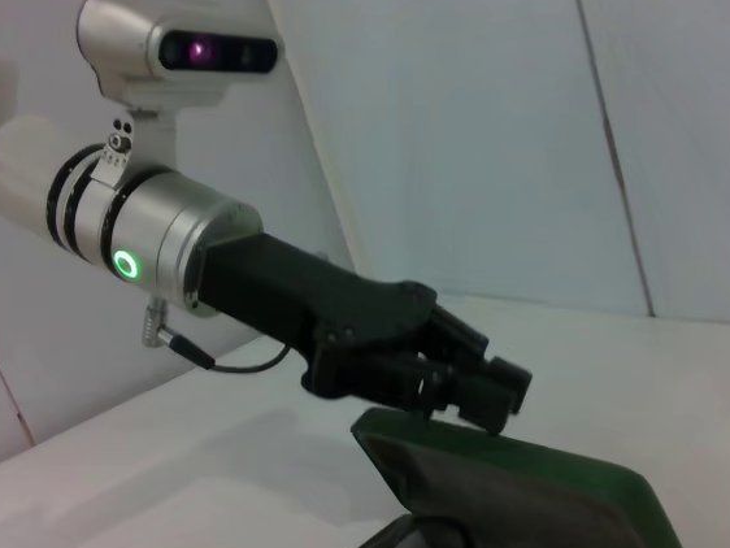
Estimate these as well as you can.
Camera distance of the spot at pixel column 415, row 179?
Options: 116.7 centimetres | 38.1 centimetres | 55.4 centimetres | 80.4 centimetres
80.4 centimetres
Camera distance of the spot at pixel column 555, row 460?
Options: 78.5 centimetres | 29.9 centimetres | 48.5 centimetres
29.9 centimetres
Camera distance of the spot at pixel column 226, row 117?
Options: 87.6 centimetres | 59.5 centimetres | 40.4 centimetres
87.6 centimetres
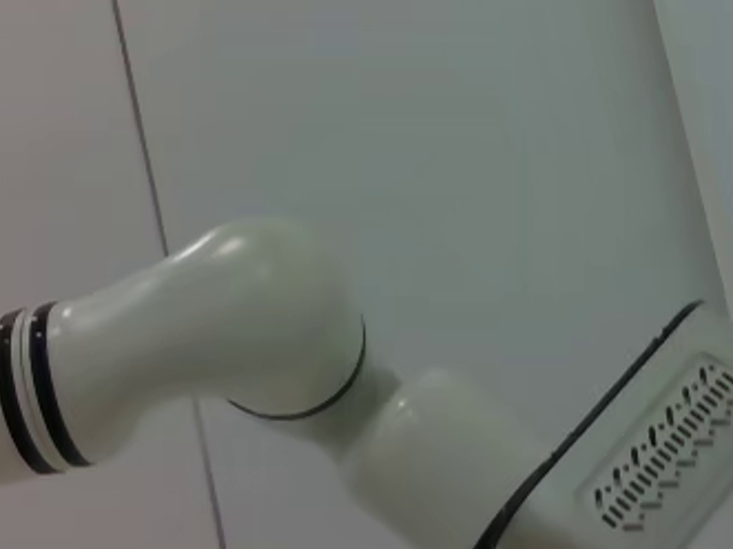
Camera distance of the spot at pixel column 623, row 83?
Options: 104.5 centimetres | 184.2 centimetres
104.5 centimetres
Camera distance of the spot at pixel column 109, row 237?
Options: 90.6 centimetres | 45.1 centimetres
90.6 centimetres
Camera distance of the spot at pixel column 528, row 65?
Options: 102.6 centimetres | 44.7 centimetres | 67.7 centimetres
102.6 centimetres
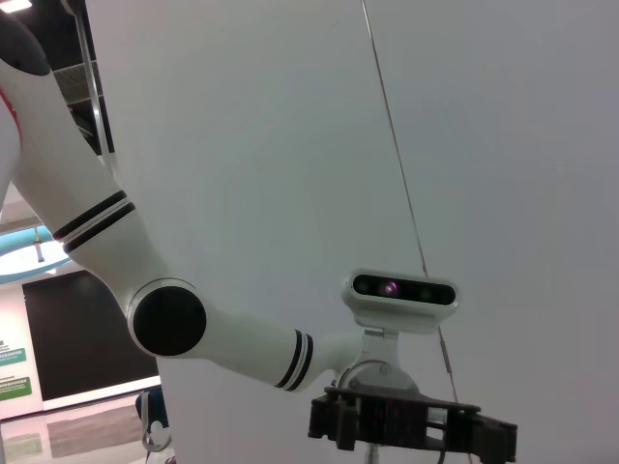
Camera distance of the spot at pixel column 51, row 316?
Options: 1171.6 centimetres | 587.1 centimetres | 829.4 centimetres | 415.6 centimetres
415.6 centimetres
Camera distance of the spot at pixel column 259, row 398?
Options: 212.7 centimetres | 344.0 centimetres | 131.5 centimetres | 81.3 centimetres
81.3 centimetres
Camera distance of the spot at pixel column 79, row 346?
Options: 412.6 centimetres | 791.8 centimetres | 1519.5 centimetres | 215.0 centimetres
412.6 centimetres
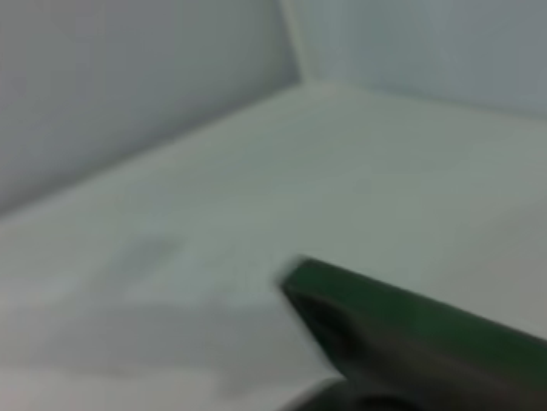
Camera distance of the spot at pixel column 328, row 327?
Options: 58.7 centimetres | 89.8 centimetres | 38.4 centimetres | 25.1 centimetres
38.4 centimetres
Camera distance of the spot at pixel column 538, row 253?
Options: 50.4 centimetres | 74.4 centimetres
50.4 centimetres
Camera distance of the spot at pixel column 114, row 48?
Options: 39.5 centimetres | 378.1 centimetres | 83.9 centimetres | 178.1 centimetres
83.9 centimetres
